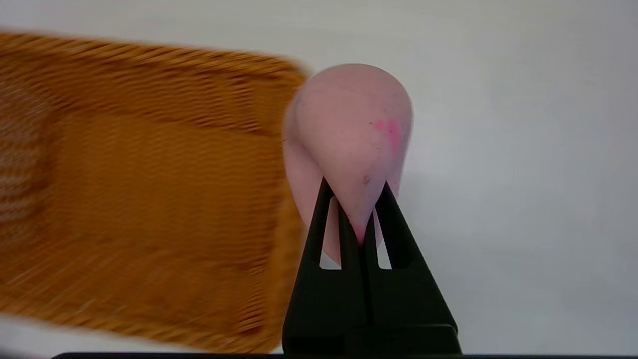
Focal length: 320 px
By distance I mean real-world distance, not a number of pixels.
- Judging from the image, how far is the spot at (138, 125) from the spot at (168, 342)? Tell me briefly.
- Approximately 19.8cm.
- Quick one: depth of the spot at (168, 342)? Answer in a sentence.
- I'd say 20.6cm.
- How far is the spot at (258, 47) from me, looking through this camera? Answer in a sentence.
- The depth is 30.4cm.
